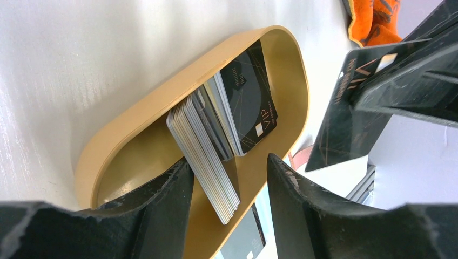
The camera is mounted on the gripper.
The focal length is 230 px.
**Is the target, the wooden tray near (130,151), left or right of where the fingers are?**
left

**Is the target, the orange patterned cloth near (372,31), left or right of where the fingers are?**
right

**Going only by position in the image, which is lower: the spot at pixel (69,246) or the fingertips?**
the spot at pixel (69,246)

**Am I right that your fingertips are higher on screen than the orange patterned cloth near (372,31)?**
no

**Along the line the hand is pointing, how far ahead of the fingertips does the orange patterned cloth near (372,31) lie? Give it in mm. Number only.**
315

